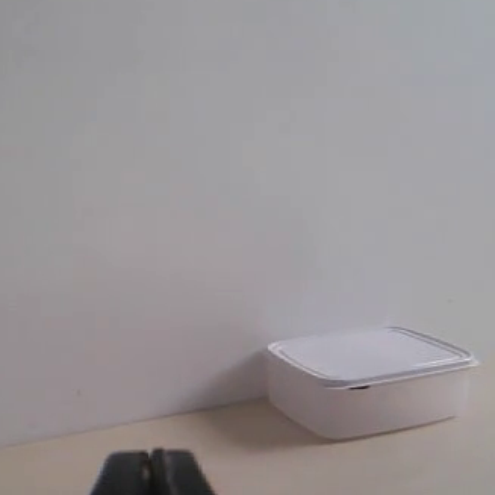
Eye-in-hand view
How long is the white container from one end to the other in centimeters? -> 19.6 cm
What depth does the camera see the white container at in centimeters? -> 68.0 cm
